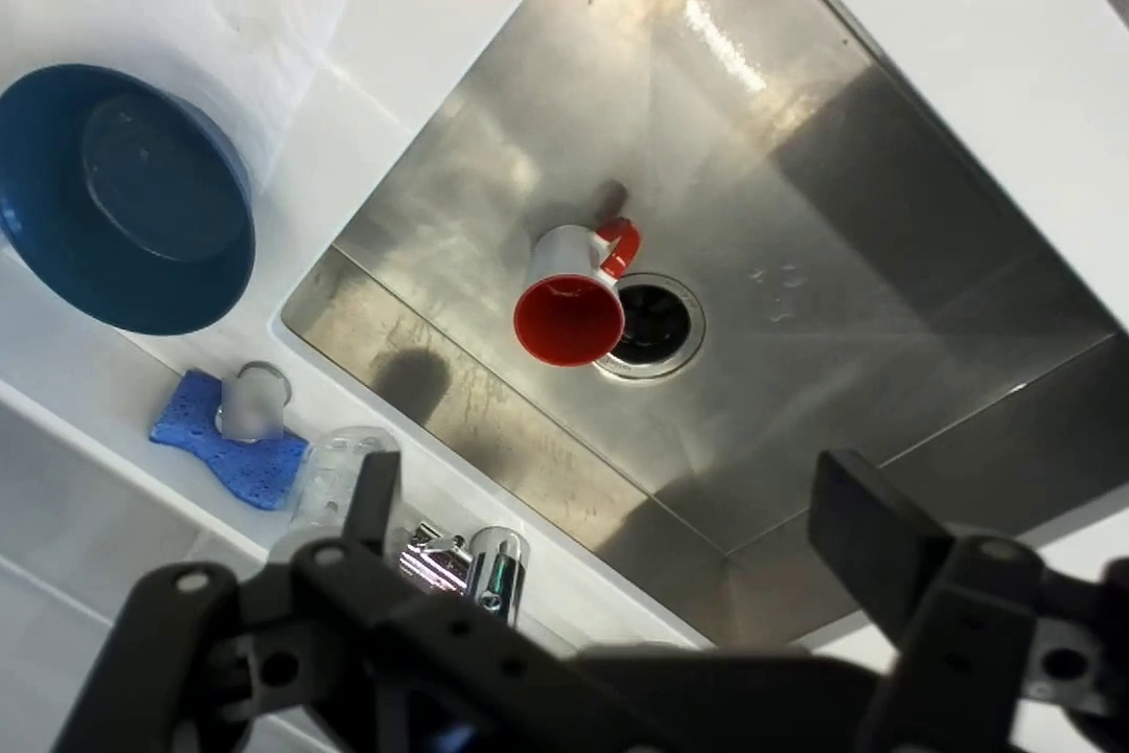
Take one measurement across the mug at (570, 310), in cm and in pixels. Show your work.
Real size ~ 12.6 cm
Edges: (560, 366), (586, 228)
Apparent size = sqrt((586 - 560)**2 + (366 - 228)**2) = 140 px
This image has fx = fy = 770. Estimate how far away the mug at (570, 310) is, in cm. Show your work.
Distance = focal length * real size / apparent size = 770 * 12.6 / 140 = 69.3 cm
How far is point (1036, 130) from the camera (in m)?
0.435
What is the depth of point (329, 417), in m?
0.638
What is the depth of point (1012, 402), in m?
0.716
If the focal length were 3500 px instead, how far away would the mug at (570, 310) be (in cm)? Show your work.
Distance = focal length * real size / apparent size = 3500 * 12.6 / 140 = 315.0 cm
